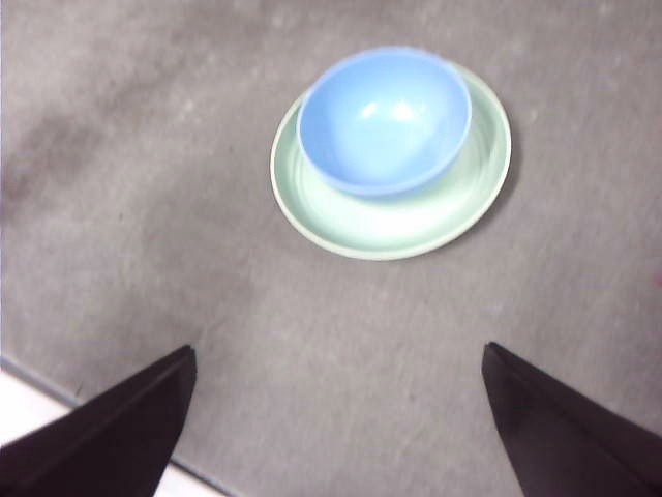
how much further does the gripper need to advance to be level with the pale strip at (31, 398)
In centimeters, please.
21.2

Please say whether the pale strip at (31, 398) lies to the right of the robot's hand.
No.

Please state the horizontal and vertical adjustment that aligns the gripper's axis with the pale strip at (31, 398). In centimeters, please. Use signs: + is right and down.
-25.5, 18.4

